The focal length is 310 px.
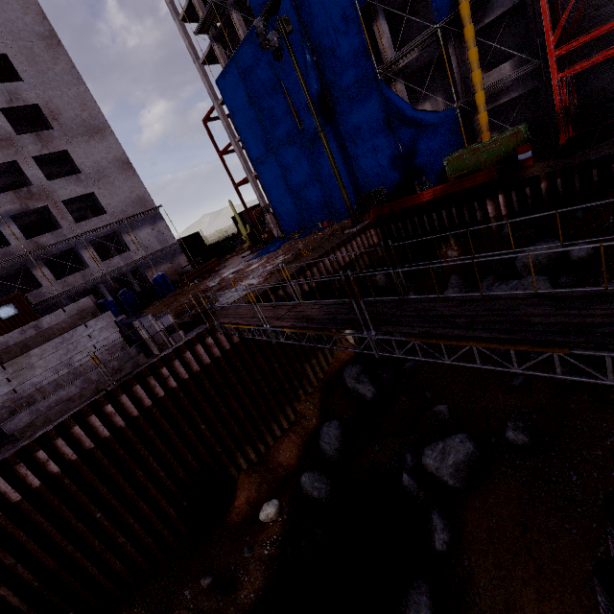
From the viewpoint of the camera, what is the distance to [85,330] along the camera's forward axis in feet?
34.3

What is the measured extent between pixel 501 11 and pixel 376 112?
24.8 ft

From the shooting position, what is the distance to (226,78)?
28.3m

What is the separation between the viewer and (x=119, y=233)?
108ft

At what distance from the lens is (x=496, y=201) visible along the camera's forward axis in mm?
13508

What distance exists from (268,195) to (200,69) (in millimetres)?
14969

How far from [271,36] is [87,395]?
1775 cm

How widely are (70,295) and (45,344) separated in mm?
23307

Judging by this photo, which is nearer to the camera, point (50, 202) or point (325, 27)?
point (325, 27)

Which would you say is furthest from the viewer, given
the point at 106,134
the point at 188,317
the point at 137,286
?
the point at 137,286

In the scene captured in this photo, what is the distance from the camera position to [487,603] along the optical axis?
6773 mm

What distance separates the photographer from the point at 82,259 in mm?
33781

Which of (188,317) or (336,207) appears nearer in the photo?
(188,317)

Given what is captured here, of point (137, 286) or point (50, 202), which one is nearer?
point (50, 202)

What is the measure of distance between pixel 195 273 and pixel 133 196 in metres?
10.3

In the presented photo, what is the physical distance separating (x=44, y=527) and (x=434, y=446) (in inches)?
462

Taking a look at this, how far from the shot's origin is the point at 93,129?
29.8 metres

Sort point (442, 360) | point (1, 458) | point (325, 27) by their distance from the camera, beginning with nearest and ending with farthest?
point (442, 360) → point (1, 458) → point (325, 27)

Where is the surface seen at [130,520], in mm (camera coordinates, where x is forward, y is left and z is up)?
(10562, 6057, -7344)

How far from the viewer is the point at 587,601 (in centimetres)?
541

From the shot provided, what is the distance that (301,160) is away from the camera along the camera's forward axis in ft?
89.7

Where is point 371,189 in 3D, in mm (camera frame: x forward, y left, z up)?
(24094, -5082, 9223)

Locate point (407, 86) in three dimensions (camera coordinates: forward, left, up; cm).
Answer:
(2406, -786, 1726)
